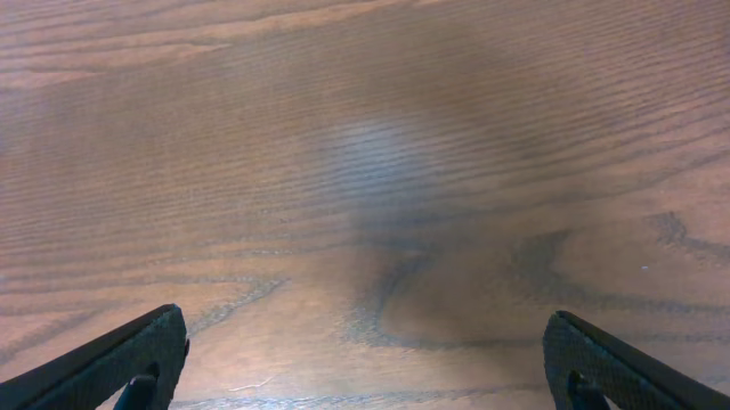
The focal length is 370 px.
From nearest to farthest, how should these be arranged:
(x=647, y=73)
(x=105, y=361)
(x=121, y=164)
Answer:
1. (x=105, y=361)
2. (x=647, y=73)
3. (x=121, y=164)

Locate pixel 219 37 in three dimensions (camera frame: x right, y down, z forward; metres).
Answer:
(-0.107, -0.126, 0.277)

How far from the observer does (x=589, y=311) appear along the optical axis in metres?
0.185

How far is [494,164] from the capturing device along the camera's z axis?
0.218m

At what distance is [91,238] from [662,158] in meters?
0.346

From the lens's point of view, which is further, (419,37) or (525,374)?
(419,37)

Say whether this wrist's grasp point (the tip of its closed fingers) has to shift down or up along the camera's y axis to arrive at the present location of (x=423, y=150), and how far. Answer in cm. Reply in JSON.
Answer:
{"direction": "up", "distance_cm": 6.7}

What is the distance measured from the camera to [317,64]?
0.258 metres

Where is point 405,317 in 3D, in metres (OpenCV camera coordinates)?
(0.023, 0.060, 0.195)

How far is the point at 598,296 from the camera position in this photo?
0.614 feet

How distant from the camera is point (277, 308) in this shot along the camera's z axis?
205 millimetres

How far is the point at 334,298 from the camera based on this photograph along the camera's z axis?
20.3 centimetres

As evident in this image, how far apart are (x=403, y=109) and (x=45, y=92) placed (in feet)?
0.895

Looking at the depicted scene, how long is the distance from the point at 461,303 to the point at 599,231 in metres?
0.084

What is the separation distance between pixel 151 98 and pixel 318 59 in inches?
4.91

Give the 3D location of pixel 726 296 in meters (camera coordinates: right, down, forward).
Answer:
(0.179, 0.046, 0.180)

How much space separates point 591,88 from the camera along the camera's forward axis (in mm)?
226

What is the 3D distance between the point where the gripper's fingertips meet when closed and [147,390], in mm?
49

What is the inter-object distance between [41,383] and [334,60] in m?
0.237

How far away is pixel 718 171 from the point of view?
0.201 meters

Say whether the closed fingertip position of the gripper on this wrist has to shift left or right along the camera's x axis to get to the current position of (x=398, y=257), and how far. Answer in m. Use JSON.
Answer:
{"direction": "right", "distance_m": 0.021}

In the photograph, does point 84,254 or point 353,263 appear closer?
point 353,263

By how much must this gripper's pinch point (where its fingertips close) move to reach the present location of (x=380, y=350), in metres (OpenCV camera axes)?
(0.010, 0.041, 0.097)

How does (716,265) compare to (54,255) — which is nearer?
(716,265)

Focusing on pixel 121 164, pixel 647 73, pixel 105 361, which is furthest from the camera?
pixel 121 164

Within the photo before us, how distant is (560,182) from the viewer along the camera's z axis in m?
0.209

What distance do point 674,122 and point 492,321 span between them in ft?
0.523
